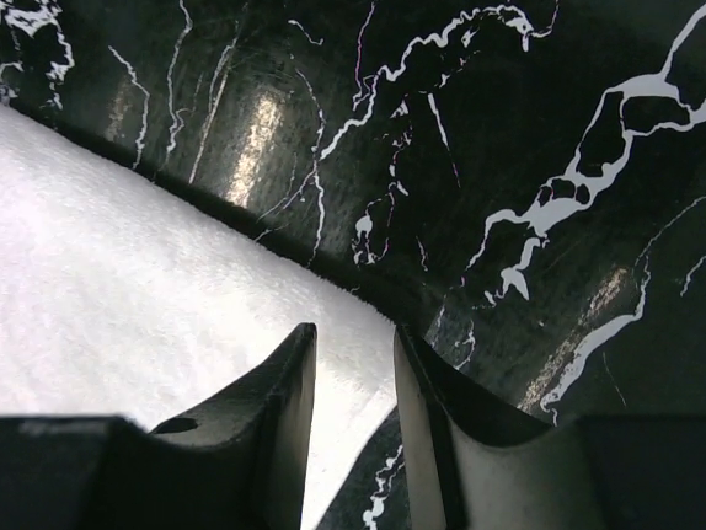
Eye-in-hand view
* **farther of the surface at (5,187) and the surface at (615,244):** the surface at (5,187)
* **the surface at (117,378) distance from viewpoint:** 217 millimetres
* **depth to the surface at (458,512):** 60 millimetres
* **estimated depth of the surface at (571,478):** 34 millimetres
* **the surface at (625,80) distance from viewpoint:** 143 millimetres
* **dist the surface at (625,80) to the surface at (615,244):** 51 millimetres
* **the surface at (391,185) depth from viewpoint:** 169 millimetres
